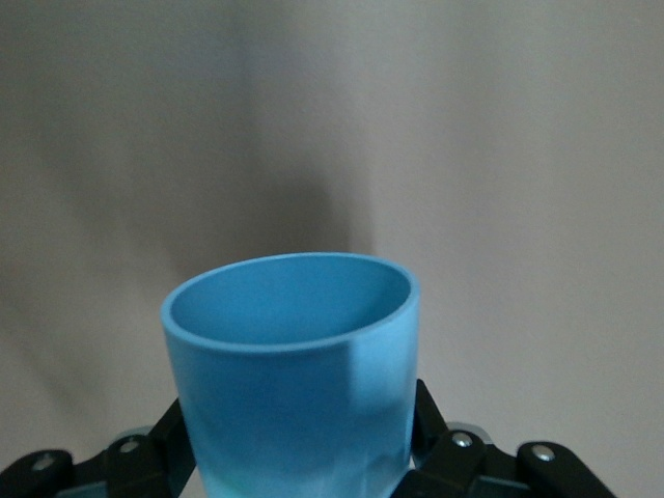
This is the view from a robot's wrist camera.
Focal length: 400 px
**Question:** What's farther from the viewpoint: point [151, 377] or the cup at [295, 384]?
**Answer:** point [151, 377]

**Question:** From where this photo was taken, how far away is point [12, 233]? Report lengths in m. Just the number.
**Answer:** 0.185

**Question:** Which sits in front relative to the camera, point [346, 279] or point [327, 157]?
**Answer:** point [346, 279]

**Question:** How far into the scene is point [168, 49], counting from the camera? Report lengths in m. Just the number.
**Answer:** 0.184

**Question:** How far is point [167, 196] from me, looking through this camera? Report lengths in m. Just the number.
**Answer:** 0.190

